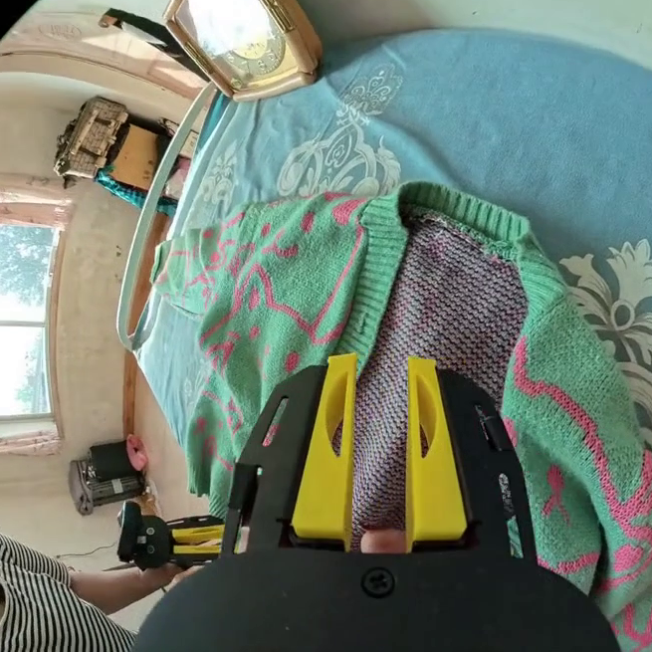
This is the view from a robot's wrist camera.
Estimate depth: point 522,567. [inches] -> Point 522,567 sits about 1.3 inches away.
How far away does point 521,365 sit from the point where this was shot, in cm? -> About 15.9 centimeters from the camera.
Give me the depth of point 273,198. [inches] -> The camera is 17.8 inches from point 273,198.
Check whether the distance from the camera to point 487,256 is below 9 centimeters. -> No
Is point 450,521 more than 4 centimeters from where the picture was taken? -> Yes
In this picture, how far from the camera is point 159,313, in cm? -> About 75.7 centimeters.
